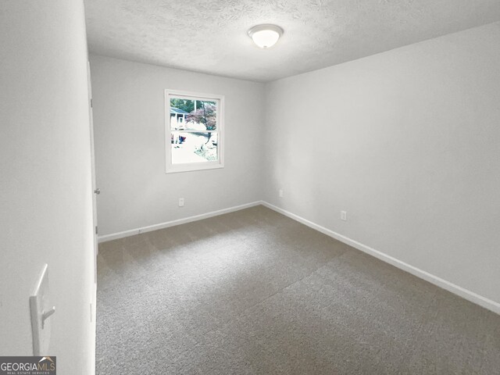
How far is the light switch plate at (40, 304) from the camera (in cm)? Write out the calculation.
Endpoints: (42, 267), (48, 353)
Physical size ≈ 12.5 cm
Size in the image = √((48 − 42)² + (353 − 267)²) = 86 px
Focal length ≈ 260 px
Distance = focal length × physical size / size in the image = 260 × 12.5 / 86 = 37.8 cm
